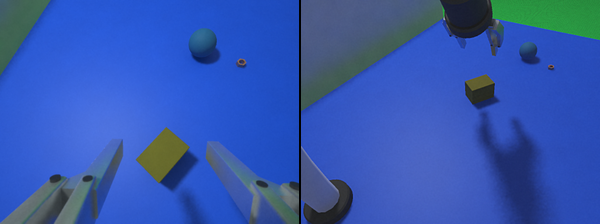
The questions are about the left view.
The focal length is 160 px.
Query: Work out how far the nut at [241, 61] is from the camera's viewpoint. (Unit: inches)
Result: 13.5 inches
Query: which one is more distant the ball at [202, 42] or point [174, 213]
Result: the ball at [202, 42]
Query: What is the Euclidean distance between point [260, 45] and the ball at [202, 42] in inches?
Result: 6.0 inches
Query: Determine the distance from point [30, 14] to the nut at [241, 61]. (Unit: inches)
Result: 25.7 inches
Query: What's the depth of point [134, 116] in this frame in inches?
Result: 12.5 inches
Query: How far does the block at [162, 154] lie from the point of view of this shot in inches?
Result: 9.3 inches
